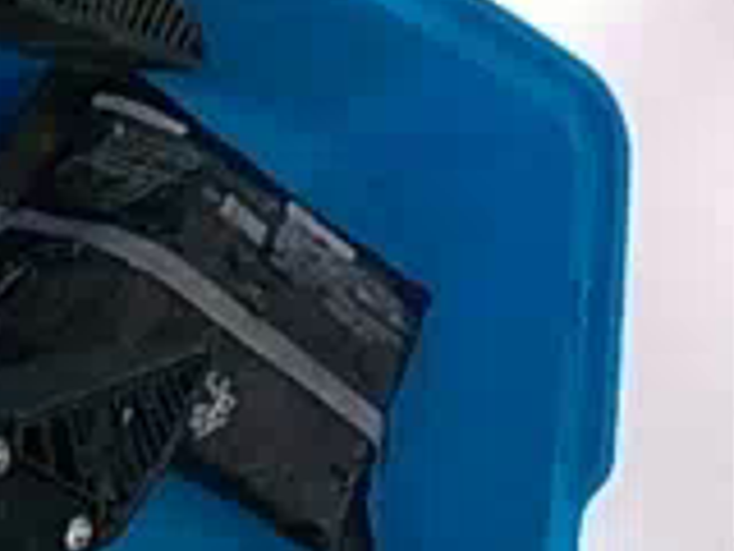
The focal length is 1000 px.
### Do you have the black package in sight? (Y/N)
Y.

